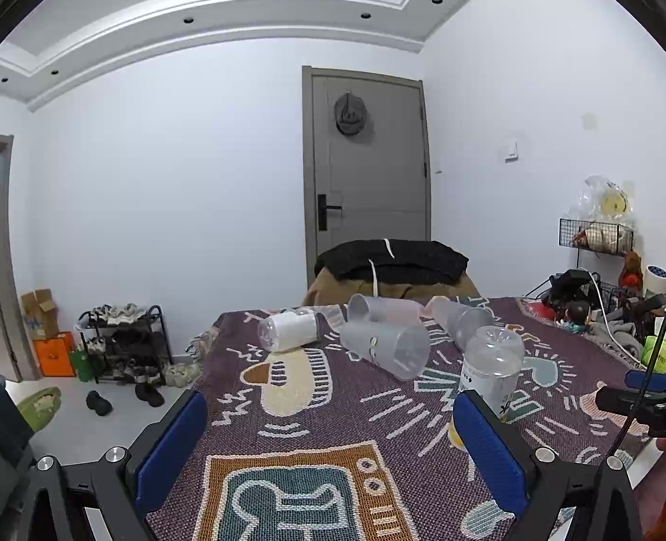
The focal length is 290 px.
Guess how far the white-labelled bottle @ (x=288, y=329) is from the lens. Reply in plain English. Somewhere near 51.5 cm.
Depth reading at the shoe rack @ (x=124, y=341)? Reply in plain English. That's 154.5 cm.
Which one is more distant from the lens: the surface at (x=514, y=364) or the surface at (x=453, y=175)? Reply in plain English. the surface at (x=453, y=175)
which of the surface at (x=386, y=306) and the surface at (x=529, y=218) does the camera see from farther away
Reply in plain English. The surface at (x=529, y=218), it's more distant.
